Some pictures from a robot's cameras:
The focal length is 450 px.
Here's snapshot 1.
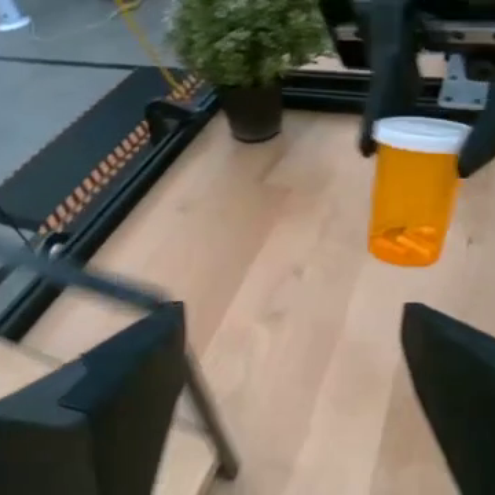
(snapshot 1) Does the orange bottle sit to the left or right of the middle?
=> right
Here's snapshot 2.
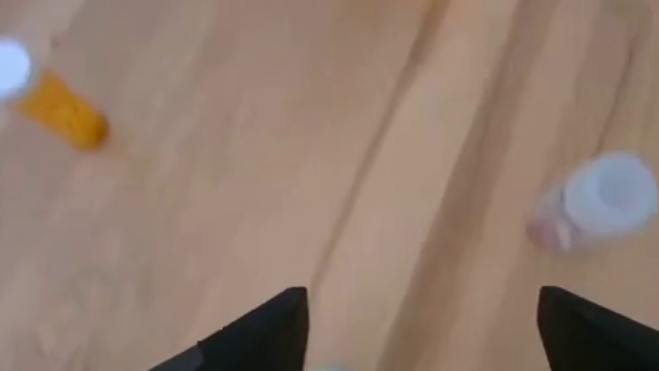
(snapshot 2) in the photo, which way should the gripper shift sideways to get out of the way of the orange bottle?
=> right
